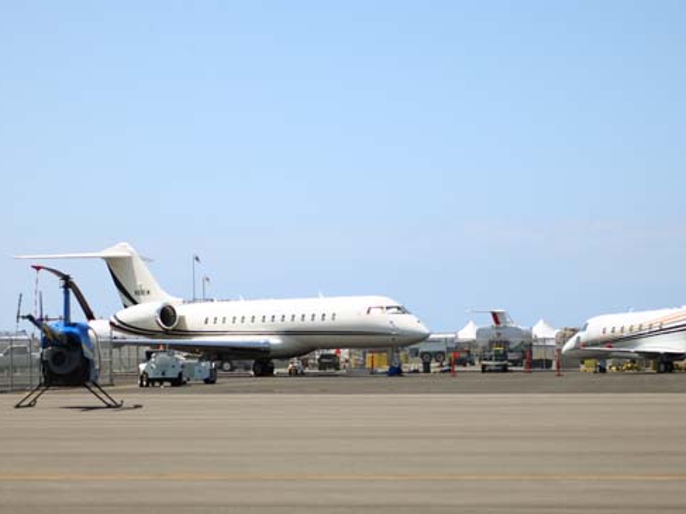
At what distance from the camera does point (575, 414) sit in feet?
89.8

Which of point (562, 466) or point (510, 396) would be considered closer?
point (562, 466)

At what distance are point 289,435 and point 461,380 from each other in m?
32.8

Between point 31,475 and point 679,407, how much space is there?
18.5 metres

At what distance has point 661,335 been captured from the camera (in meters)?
67.9

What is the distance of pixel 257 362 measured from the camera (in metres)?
66.6

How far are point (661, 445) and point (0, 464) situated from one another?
9.10 m

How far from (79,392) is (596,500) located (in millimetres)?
36282

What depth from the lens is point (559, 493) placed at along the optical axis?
12659 millimetres

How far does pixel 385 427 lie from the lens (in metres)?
23.7

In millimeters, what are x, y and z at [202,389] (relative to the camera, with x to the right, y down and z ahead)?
(-5157, 4852, 48060)

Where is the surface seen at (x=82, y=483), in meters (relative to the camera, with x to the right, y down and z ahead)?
(-2.79, 2.43, 13.99)

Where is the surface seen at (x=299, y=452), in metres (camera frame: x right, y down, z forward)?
(-0.60, 2.69, 17.99)

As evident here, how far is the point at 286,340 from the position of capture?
2521 inches

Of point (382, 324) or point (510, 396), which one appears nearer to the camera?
point (510, 396)

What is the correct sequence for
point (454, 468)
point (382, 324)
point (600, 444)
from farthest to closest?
point (382, 324) → point (600, 444) → point (454, 468)

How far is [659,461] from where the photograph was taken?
1612 centimetres

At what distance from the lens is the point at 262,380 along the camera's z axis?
193 feet

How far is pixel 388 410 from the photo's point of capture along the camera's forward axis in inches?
1184

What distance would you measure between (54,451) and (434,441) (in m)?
5.65

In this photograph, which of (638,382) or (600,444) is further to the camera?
(638,382)

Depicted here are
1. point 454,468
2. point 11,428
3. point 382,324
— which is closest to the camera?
point 454,468

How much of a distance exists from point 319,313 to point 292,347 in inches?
89.7
